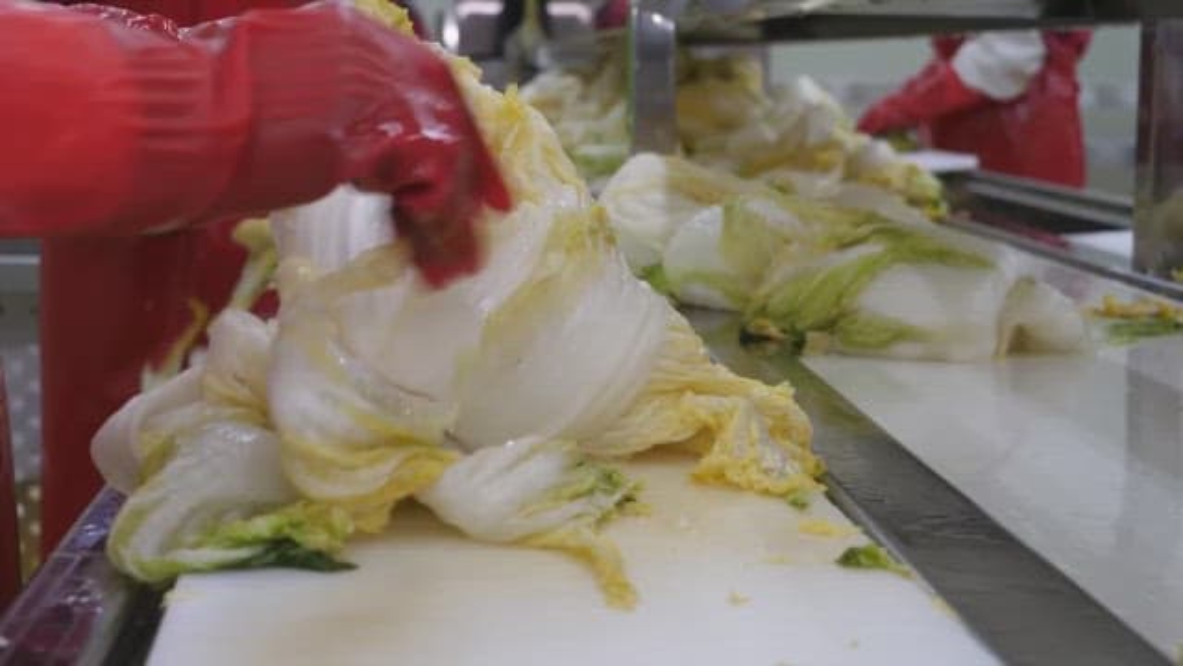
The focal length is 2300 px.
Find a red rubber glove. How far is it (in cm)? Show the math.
Position in the image: (921, 100)
Edges: (858, 124), (963, 84)
Apparent span = √((963 − 858)² + (124 − 84)²) = 112 px
Actual span ≈ 21.0 cm
Distance = focal length × actual span / apparent span = 2300 × 21.0 / 112 = 431.2 cm
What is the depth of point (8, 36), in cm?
157.0
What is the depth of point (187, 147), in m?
1.574
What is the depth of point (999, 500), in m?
1.971
